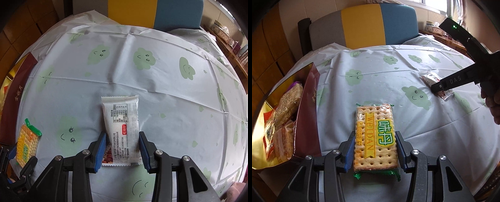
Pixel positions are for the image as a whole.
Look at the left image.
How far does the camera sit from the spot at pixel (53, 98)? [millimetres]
139 millimetres

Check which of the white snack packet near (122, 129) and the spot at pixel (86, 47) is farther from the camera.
the spot at pixel (86, 47)

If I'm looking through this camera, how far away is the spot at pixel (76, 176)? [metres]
0.048 metres

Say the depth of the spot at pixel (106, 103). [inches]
4.9 inches

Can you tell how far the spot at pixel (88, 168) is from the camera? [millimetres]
62 millimetres

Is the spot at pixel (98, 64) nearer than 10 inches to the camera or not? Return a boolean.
true

